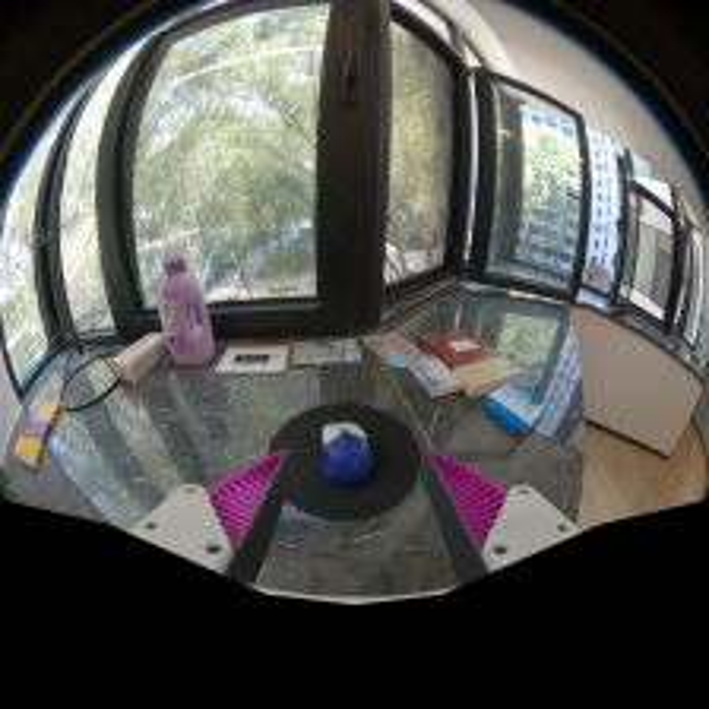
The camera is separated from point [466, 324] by 800 millimetres.
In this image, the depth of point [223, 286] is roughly 643 millimetres.
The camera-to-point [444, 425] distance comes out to 435 millimetres.
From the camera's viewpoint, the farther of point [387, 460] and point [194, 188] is point [194, 188].
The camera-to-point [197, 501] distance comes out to 84 millimetres.
